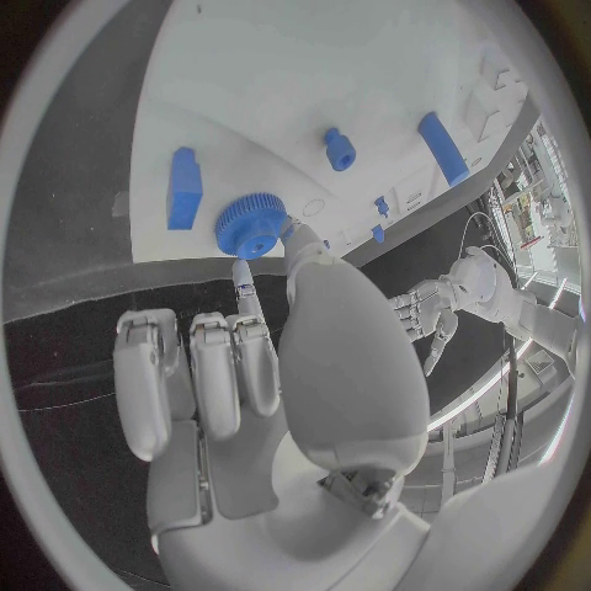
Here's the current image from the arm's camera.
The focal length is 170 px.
Which has the larger distance to the camera, the blue block seen at (185, 190) or the blue gear seen at (249, 227)? the blue gear
Please tell me how long the blue block seen at (185, 190) is. (Unit: inches) 1.3 inches
How far is the blue gear seen at (249, 227) from the blue block seen at (185, 190), in inches? 2.4 inches
